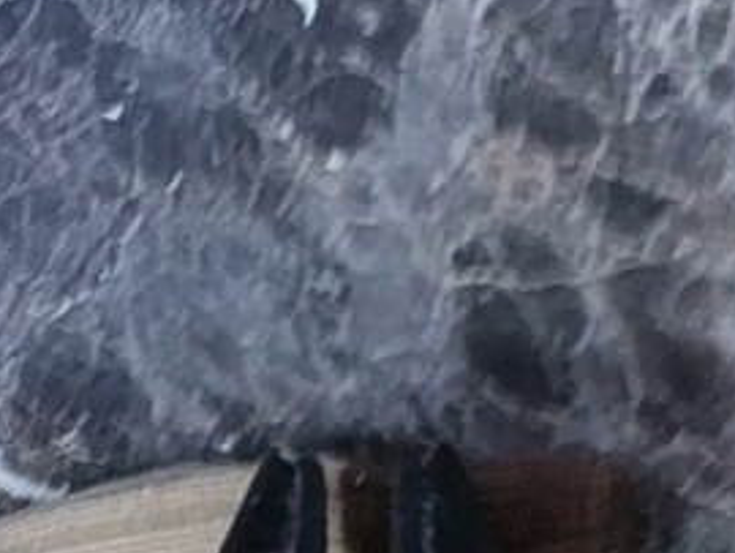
Prompt: Compute the depth of the surface at (112, 505) in camera coordinates.
a. 12 cm
b. 4 cm
c. 7 cm
Response: a

Prompt: How far is the surface at (221, 320) from me, looking through this camera?
a. 24 cm
b. 12 cm
Response: b

Prompt: Which lies at a shorter distance from the camera: the surface at (445, 74) or the surface at (164, 153)?
a. the surface at (164, 153)
b. the surface at (445, 74)
Response: b

Prompt: What is the Euclidean distance between the surface at (164, 153) and the surface at (540, 134)?
a. 5 cm
b. 20 cm
c. 10 cm
d. 3 cm
Response: a

Prompt: Depth reading at the surface at (186, 93)?
a. 12 cm
b. 8 cm
Response: a

Prompt: Tell me the distance from the viewpoint to the surface at (540, 134).
a. 17 cm
b. 10 cm
Response: b

